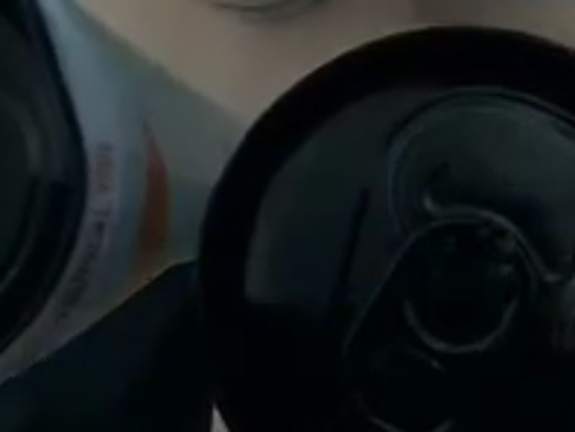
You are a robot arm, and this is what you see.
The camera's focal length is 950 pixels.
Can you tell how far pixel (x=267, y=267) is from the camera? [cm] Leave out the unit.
9.4
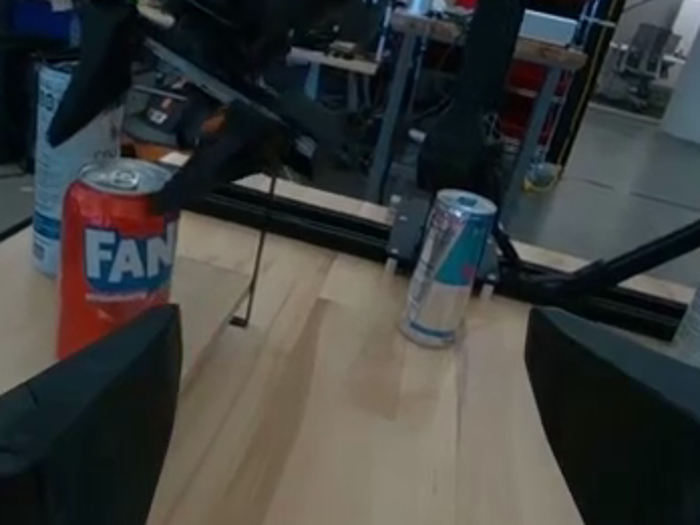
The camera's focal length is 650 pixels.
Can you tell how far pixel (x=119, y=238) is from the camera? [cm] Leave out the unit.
34.4
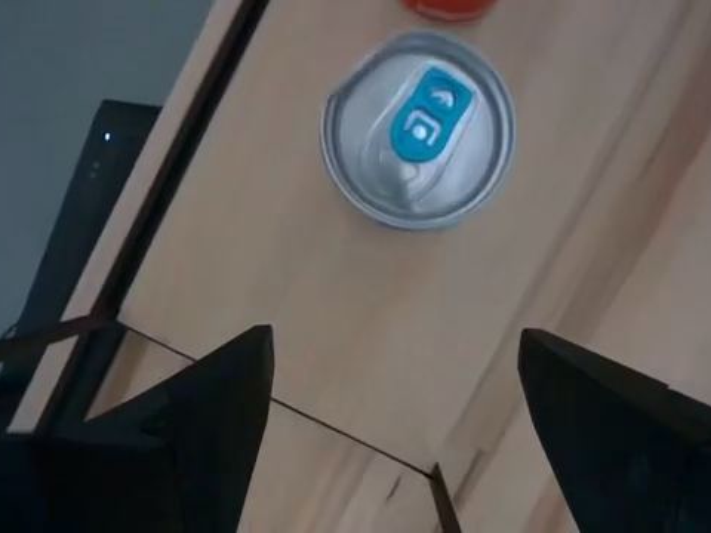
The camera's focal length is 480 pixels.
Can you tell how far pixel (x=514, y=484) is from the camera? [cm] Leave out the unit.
31.4
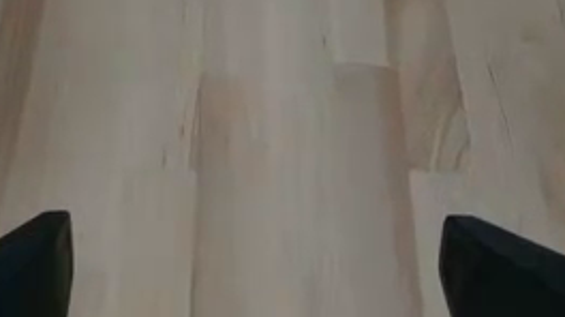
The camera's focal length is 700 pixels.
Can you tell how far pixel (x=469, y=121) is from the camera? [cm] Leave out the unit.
49.5
